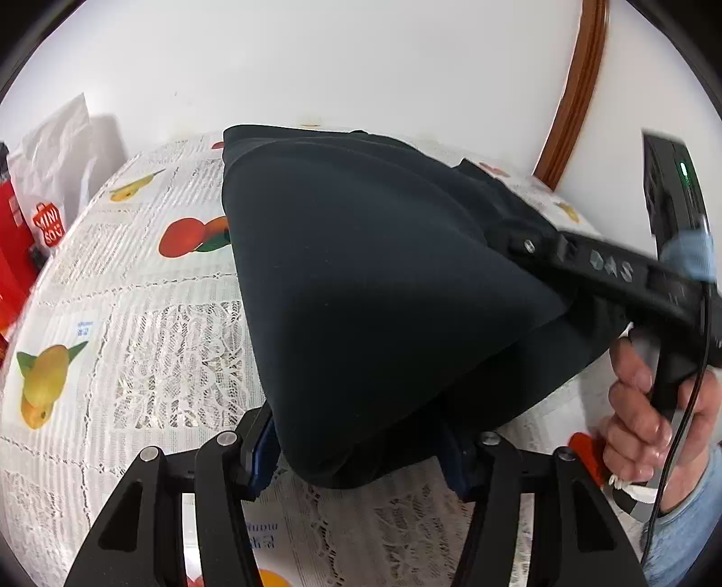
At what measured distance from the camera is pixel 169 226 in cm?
19.9

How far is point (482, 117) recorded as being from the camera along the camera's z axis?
0.468 m

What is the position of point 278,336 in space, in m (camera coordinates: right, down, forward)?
(-0.025, 0.008, 0.088)

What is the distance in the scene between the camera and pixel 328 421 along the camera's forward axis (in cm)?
8.2

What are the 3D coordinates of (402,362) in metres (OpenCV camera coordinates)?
(0.015, 0.017, 0.088)

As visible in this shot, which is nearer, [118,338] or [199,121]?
[118,338]

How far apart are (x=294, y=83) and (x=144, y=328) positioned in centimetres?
47.0

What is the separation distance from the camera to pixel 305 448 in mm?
80

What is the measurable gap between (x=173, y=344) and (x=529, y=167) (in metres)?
0.860

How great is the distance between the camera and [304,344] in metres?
0.087

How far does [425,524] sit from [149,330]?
0.611 ft

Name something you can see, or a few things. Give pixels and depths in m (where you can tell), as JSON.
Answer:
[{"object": "black sweatshirt", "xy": [361, 271]}, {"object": "fruit-print tablecloth", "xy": [149, 343], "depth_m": 0.132}]

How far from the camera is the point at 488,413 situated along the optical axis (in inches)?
5.13

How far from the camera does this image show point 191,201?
0.226m

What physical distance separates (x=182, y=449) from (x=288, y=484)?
0.177 ft

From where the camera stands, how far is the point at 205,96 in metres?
0.325

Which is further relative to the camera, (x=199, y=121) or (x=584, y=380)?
(x=199, y=121)

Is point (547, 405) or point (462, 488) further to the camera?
point (547, 405)
